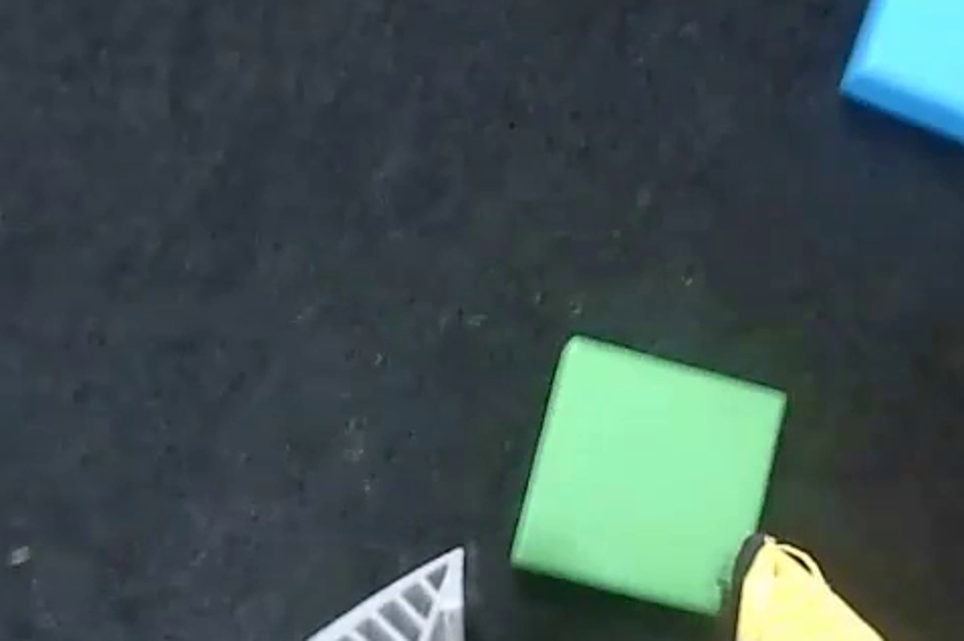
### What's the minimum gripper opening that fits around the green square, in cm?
3.5 centimeters

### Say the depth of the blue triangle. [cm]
14.9 centimeters

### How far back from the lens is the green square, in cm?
13.9 centimeters

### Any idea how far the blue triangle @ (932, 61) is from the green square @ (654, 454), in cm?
7.9 centimeters

